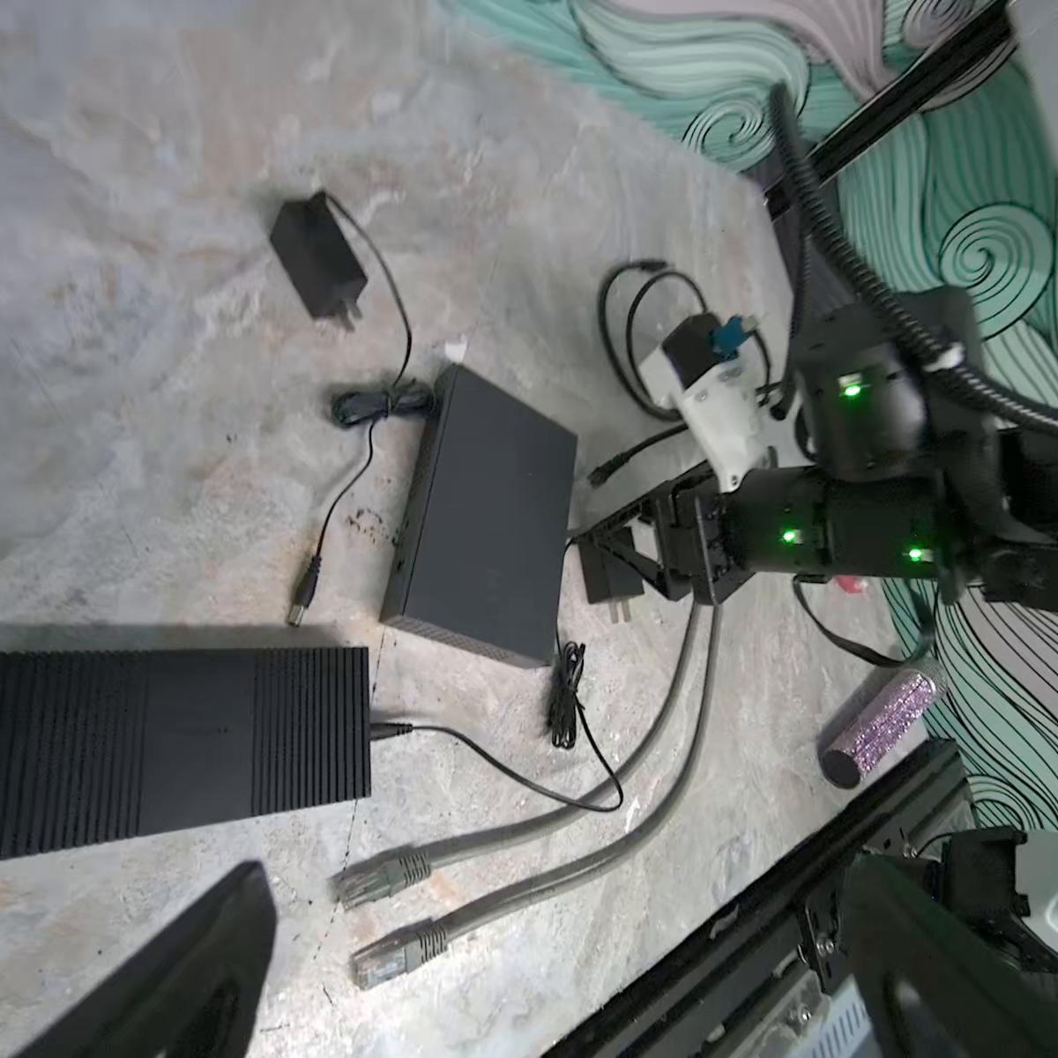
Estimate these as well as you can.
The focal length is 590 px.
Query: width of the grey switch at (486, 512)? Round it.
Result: I'd estimate 11 cm.
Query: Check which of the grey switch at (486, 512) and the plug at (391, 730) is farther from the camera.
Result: Looks like the grey switch.
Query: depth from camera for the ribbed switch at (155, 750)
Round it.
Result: Close to 23 cm.
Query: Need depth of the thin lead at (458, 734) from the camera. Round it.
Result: Depth: 33 cm.
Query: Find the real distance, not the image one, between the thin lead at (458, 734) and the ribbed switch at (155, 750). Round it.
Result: 15 cm or so.
